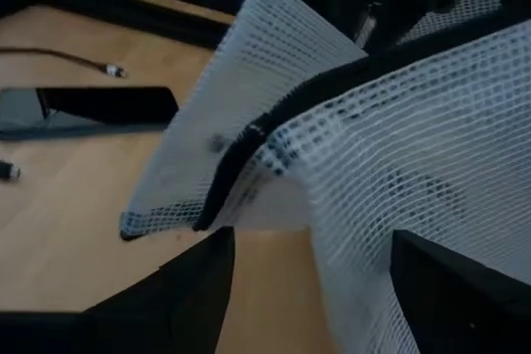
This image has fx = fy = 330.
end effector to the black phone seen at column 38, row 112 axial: 22cm
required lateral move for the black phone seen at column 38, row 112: Left
